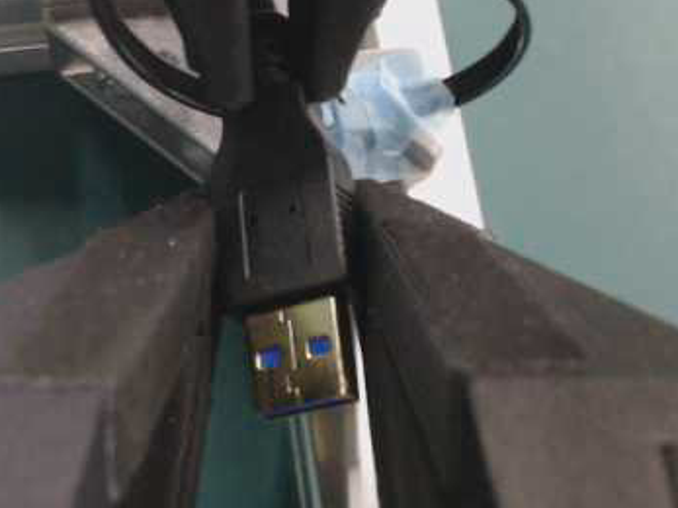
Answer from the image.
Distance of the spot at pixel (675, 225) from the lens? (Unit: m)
approximately 0.209 m
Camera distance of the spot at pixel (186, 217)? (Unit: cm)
approximately 12.3 cm
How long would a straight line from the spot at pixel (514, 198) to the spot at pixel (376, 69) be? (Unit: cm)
approximately 4.5 cm
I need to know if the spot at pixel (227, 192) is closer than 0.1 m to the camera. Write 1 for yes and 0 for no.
0
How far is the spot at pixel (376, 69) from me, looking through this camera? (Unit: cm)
approximately 17.3 cm
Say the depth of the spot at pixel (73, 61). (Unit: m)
approximately 0.188 m
